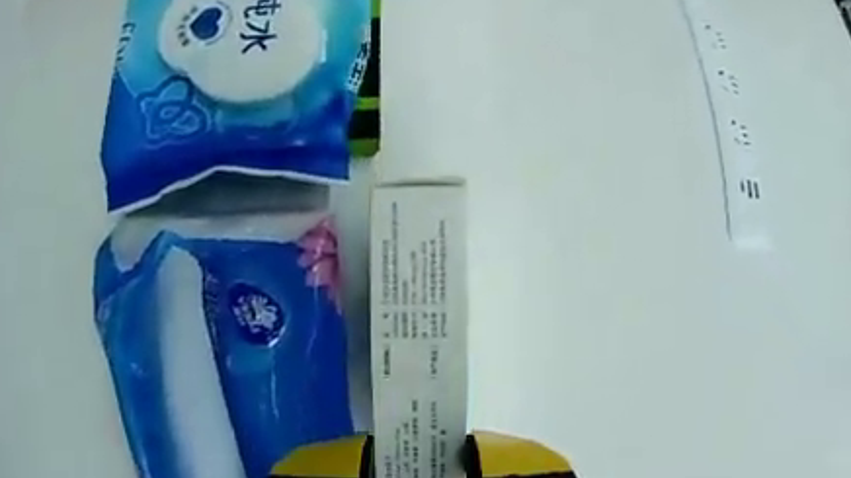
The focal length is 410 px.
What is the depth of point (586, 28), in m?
0.203
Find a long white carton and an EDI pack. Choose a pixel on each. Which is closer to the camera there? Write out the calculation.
Long white carton: pixel (420, 301), depth: about 11.2 cm
EDI pack: pixel (254, 30), depth: about 13.4 cm
Depths: 11.2 < 13.4
Closer to the camera: long white carton
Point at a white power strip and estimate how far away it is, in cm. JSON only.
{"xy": [715, 90], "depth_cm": 22.3}
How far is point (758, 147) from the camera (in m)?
0.229
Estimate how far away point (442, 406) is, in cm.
11.1
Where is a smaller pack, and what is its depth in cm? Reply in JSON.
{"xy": [225, 379], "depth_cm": 10.6}
